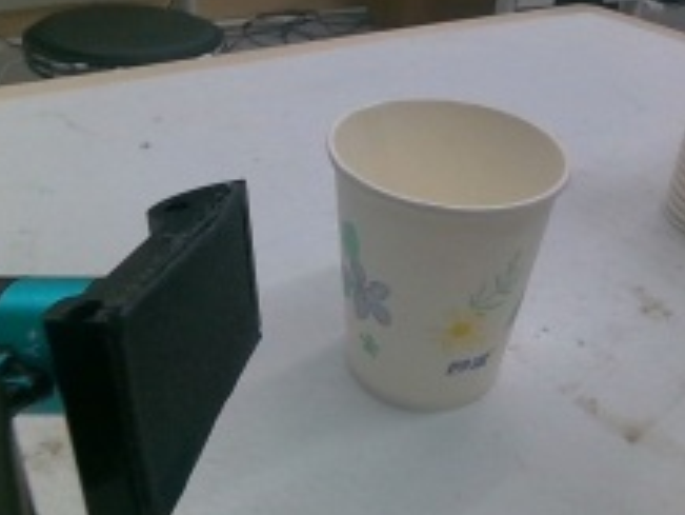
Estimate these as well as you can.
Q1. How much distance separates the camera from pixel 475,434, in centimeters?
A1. about 21.3 cm

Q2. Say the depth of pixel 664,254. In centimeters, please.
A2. about 30.0 cm

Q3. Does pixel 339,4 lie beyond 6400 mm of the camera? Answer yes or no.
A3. no

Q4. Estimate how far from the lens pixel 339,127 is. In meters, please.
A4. about 0.202 m

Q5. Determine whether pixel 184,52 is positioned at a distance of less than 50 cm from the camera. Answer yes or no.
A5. no

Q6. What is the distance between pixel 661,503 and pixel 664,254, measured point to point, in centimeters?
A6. about 14.3 cm

